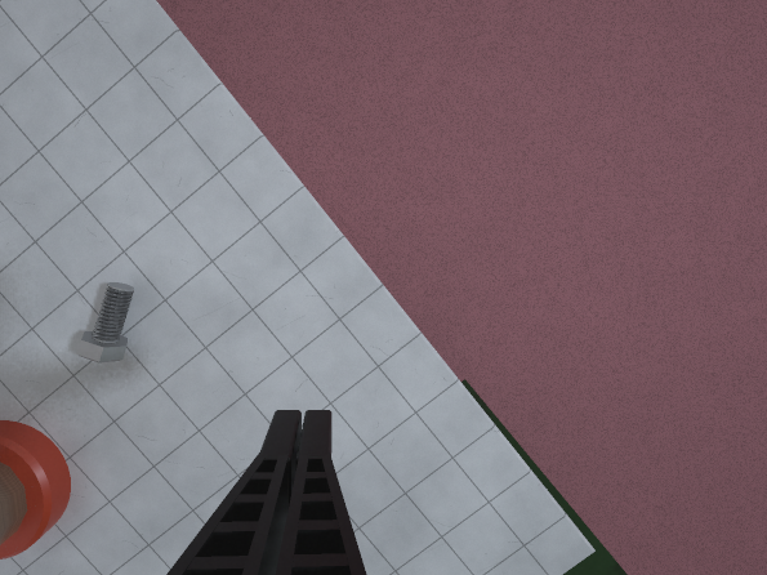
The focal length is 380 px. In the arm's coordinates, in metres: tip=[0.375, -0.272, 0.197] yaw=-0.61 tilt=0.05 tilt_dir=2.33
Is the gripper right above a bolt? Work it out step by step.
Bolt: at (108, 326)
Where the gripper would land: (332, 331)
Gap right in the image ≈ -0.140 m
Gap up in the image ≈ 0.006 m
Image right, in the arm's axes = (cos(yaw), sin(yaw)) = (cos(-0.61), sin(-0.61)) = (0.820, -0.573)
Image up, in the arm's axes = (-sin(yaw), cos(yaw)) = (0.573, 0.820)
Move = gap right × image right + gap up × image up = -0.140 × (0.820, -0.573) + 0.006 × (0.573, 0.820) = (-0.111, 0.085) m
New position = tip + move = (0.375, -0.272) + (-0.111, 0.085) = (0.264, -0.187) m
Distance to move = √((-0.111)² + 0.085²) = 0.140 m
Lined up (within 0.02 m)? 0.140 ≥ 0.02, so no
